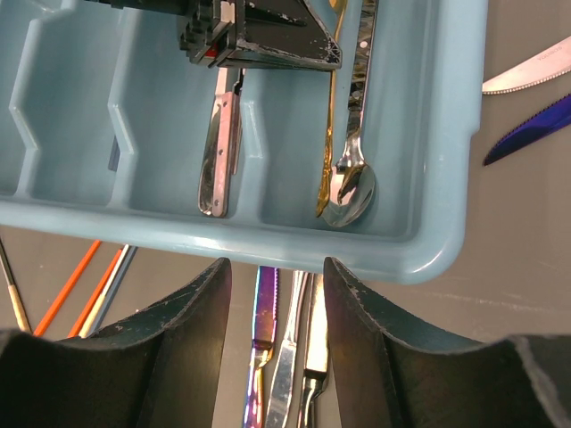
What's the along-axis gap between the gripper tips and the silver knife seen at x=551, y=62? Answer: 16.6 cm
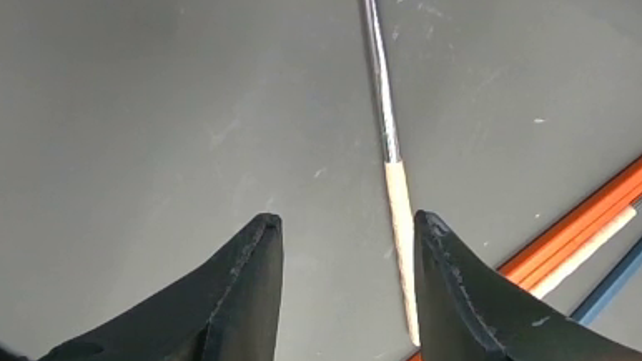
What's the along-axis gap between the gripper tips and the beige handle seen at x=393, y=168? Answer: 5.8 cm
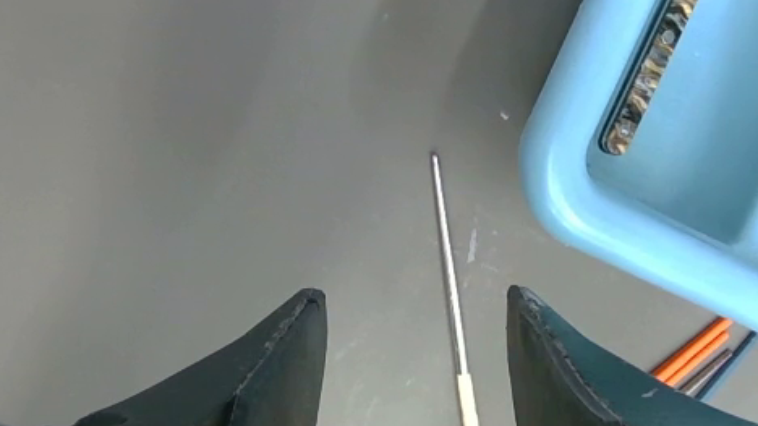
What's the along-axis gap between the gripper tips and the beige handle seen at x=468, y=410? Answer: 4.5 cm
